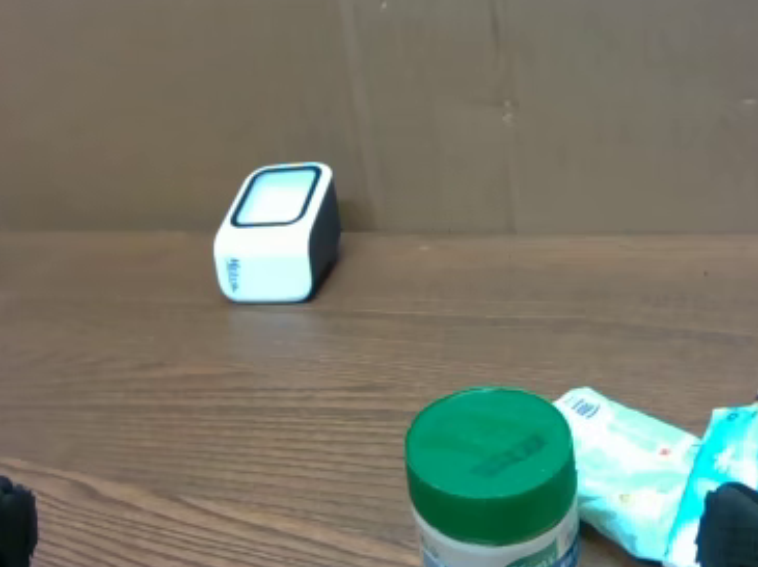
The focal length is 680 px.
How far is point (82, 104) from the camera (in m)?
0.81
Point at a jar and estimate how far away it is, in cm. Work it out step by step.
Pixel: (491, 457)
Endpoints: (417, 525), (574, 506)
Apparent span = √((574 − 417)² + (525 − 506)²) = 158 px
Actual span ≈ 5.9 cm
Depth = focal length × actual span ÷ apparent span = 680 × 5.9 ÷ 158 = 25.4 cm
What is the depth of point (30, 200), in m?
0.93
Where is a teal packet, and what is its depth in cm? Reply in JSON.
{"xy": [632, 449], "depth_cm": 32.4}
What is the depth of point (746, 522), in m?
0.08
